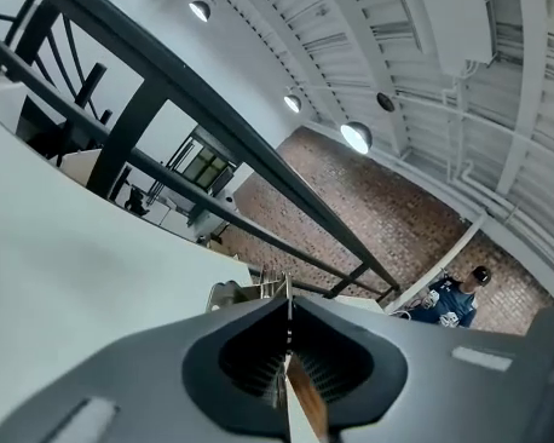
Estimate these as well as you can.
I'd like to know the distance between the point at x=311, y=243 and the point at x=405, y=265. [m]
It comes to 1.80 metres.
Along the viewing direction, how far away is the point at x=311, y=243 in m?
The camera is 3.65 metres from the point at x=311, y=243.
How far does the point at x=258, y=122 lie from the point of view of this shot in m?
Depth: 5.44 metres.
Measure how far the point at x=145, y=137 and the point at x=258, y=122 are from each other. [m]
Straight line: 3.50 metres.
From the viewpoint of this shot, is the point at x=405, y=265 under 1.2 metres away? Answer yes or no.
no
How far do you reckon the point at x=448, y=151 is from the point at x=120, y=165 in m?
Best guess: 3.07 metres.
